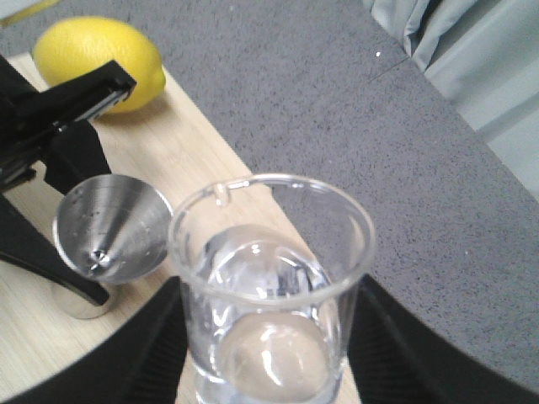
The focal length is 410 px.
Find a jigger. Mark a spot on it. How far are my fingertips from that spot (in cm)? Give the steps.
Where the fingertips would meet: pixel (275, 305), depth ≈ 11.7 cm
Jigger: pixel (113, 218), depth ≈ 17.9 cm
Forward = object depth - fingertip depth = 17.9 - 11.7 = 6.2 cm
Right of the fingertips ≈ -6.9 cm
Down from the fingertips ≈ -2.1 cm
Distance = sqrt(forward^2 + right^2 + down^2) = sqrt(6.2^2 + (-6.9)^2 + (-2.1)^2) = 9.5 cm
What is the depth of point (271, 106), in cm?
41.5
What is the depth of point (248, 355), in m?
0.124
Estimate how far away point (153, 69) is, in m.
0.288
